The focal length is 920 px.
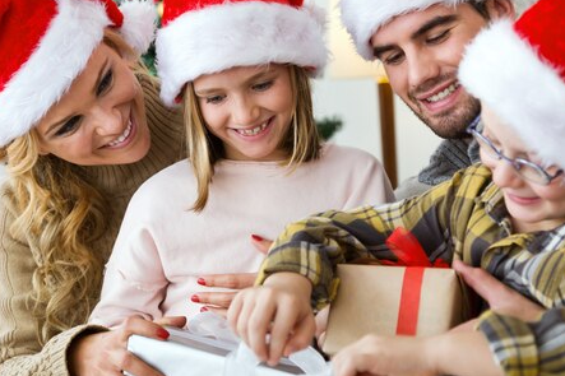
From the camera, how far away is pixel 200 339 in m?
1.31

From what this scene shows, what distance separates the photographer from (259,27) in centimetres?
162

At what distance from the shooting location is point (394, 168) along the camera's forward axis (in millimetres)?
3642

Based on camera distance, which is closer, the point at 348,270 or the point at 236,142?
the point at 348,270

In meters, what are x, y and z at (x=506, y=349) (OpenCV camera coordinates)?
(0.24, 0.17, 0.96)

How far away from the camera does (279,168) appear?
5.60 feet

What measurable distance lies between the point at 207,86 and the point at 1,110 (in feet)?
1.24

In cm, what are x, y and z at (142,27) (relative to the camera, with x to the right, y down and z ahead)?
(-29, -33, 191)

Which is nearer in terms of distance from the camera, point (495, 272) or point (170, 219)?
point (495, 272)

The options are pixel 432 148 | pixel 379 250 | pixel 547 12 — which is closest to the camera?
pixel 547 12

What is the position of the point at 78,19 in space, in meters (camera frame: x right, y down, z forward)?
(-0.38, -0.31, 1.72)

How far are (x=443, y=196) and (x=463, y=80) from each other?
0.76 feet

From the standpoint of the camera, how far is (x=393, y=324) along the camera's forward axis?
1190mm

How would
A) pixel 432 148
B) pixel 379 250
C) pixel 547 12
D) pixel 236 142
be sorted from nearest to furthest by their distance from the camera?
pixel 547 12 → pixel 379 250 → pixel 236 142 → pixel 432 148

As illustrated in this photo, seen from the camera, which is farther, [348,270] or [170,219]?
[170,219]

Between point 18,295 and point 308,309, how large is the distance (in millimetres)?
822

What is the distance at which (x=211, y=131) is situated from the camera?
1.71 meters

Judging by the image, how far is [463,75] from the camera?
1209 mm

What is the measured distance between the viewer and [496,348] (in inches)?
37.8

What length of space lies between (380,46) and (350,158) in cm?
22

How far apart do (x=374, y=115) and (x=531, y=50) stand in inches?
115

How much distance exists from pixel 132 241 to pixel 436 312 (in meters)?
0.69

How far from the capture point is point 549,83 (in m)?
1.09
